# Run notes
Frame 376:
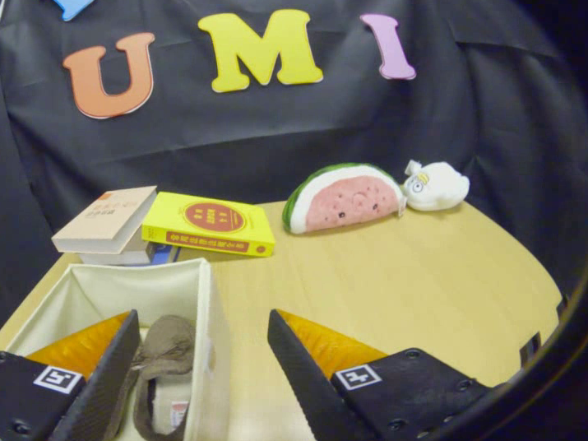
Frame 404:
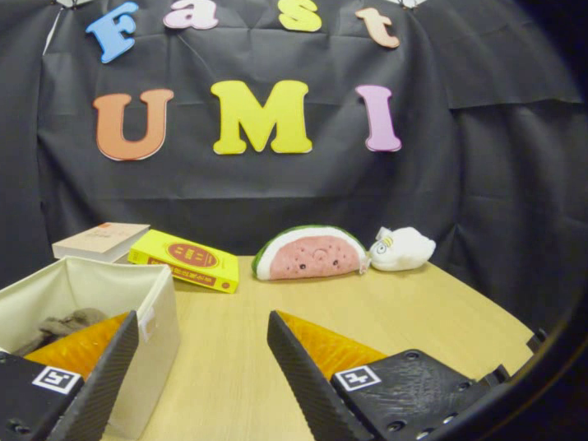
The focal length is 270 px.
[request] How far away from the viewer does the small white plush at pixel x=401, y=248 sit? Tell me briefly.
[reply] 28.0 inches or so.
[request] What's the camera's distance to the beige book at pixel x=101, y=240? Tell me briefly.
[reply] I'd estimate 20.8 inches.
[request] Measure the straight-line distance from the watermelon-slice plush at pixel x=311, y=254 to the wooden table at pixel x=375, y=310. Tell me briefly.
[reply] 9.4 inches or so.
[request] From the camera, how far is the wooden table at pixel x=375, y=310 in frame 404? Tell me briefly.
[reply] Its depth is about 20.5 inches.
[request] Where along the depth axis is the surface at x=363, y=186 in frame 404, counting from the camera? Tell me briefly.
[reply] Its depth is about 40.0 inches.
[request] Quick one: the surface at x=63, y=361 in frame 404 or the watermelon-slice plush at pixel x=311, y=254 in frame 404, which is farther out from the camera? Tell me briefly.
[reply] The watermelon-slice plush at pixel x=311, y=254 in frame 404 is deeper.
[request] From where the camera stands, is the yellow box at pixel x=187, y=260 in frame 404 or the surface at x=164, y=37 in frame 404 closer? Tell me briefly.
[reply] The yellow box at pixel x=187, y=260 in frame 404, by the look of it.
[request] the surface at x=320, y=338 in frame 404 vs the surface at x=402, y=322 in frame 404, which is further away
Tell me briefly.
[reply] It would be the surface at x=402, y=322 in frame 404.
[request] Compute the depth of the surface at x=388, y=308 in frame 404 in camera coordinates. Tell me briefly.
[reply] That's 20.6 inches.
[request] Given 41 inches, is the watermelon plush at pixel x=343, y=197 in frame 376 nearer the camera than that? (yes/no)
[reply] yes
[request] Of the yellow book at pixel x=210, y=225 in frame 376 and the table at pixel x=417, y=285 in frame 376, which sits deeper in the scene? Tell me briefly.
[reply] The yellow book is the more distant one.
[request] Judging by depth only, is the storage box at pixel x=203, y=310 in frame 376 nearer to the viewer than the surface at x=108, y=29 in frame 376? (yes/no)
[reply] yes
